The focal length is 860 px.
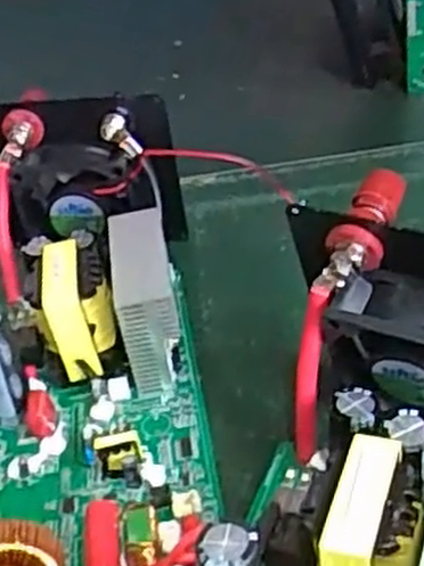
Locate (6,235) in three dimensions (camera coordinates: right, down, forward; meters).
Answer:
(-0.105, -0.025, 0.448)

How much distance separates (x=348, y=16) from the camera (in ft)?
1.874

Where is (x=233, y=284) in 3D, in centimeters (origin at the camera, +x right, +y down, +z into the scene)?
(1.1, 0.0, 43.7)

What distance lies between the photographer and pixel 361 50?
59.8 centimetres

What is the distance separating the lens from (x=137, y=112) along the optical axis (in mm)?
421

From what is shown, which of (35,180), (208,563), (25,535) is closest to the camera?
(208,563)

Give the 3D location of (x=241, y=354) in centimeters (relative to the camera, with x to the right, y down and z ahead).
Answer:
(1.4, 3.3, 39.2)

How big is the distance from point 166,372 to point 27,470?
2.73 inches

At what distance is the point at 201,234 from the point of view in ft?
1.570

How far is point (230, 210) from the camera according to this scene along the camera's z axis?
493mm

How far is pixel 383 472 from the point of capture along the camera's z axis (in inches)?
10.13

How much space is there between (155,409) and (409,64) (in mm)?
339

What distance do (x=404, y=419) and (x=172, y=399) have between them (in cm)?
11.3

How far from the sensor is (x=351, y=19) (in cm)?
57.3

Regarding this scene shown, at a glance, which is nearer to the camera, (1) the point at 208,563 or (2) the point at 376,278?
(1) the point at 208,563

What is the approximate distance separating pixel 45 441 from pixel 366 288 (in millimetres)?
148

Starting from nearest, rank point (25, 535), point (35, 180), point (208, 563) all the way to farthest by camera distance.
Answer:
1. point (208, 563)
2. point (25, 535)
3. point (35, 180)

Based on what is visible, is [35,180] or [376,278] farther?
[35,180]

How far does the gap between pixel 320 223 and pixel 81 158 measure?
0.579 ft

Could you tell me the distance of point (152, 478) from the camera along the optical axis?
1.089 ft

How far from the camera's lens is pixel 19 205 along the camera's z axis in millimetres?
441

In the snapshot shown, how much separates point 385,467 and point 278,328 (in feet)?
0.499
